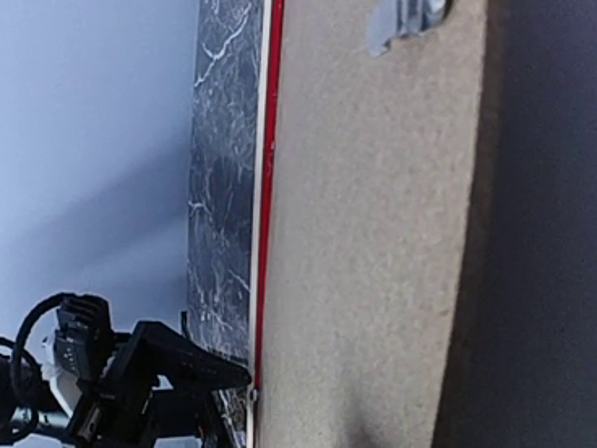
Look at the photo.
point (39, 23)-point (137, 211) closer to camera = point (39, 23)
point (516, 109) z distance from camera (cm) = 15.8
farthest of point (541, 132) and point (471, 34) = point (541, 132)
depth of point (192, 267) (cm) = 75.1
